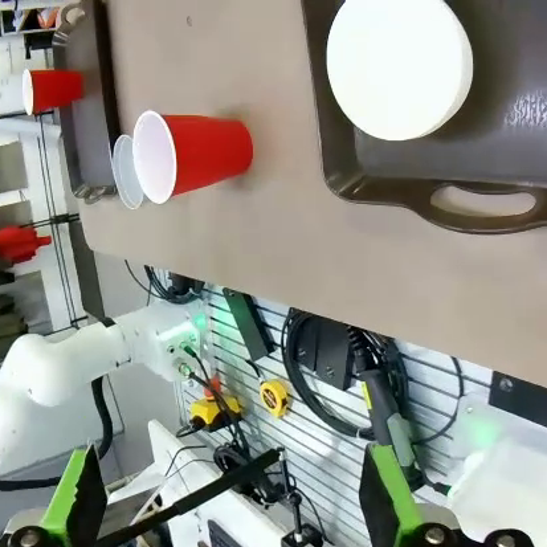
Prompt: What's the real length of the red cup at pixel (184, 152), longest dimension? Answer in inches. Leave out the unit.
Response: 5.1

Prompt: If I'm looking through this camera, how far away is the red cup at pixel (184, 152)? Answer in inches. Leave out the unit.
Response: 17.4

